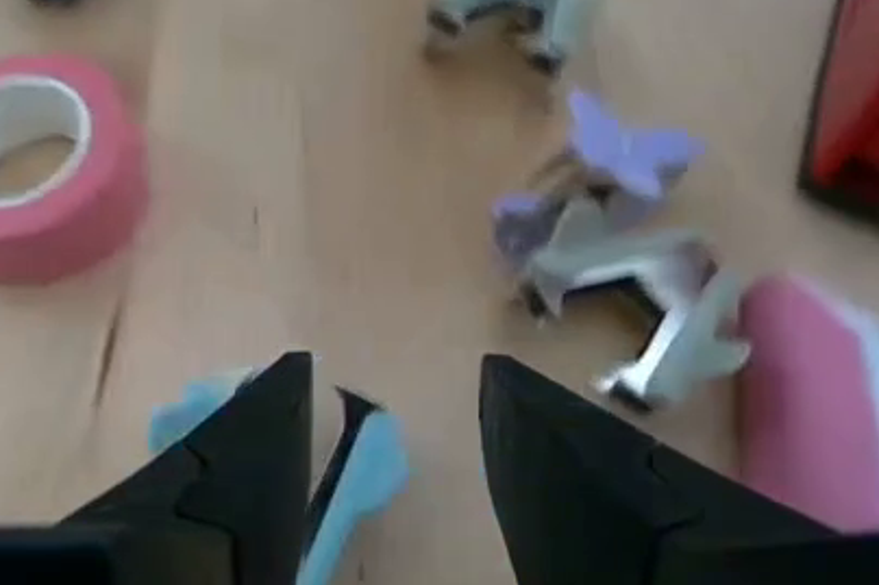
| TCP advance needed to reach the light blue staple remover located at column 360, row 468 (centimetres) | 2.8 |
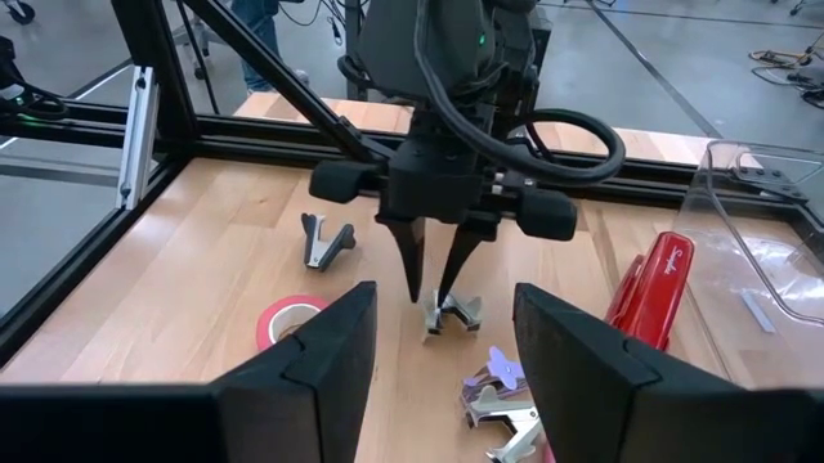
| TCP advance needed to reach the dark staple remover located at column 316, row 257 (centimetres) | 25.0 |
